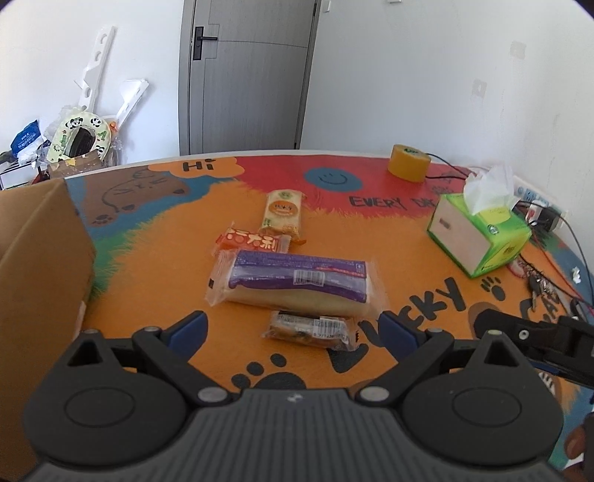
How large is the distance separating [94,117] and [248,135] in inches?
40.34

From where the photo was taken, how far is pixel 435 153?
0.823 m

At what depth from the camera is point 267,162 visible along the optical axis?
44.3 centimetres

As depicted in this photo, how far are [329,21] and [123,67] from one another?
126.3cm

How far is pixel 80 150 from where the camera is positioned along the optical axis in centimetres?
113.6

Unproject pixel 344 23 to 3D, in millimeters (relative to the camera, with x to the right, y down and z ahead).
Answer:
(275, -1224, 1117)

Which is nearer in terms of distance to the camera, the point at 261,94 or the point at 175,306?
the point at 175,306

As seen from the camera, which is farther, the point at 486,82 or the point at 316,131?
the point at 316,131

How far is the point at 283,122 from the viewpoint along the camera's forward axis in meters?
1.786

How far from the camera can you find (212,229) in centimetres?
28.5

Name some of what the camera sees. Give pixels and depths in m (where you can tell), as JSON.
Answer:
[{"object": "small dark bar", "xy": [310, 330], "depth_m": 0.182}, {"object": "green tissue box", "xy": [479, 237], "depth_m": 0.250}, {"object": "orange-red packet", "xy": [253, 240], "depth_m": 0.240}, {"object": "cardboard box", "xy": [41, 267]}, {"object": "tan cracker pack", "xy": [284, 214], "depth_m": 0.280}, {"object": "long purple-wrapped cake", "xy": [297, 284], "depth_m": 0.194}]

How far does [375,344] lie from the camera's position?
0.197 m

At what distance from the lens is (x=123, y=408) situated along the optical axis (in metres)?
0.047

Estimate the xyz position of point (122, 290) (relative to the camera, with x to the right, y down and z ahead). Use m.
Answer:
(-0.148, 0.036, 0.204)

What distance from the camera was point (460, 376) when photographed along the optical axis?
6.0 cm

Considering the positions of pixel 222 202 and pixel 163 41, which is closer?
pixel 222 202

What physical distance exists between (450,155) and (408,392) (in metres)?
0.921

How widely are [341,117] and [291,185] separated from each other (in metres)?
1.171
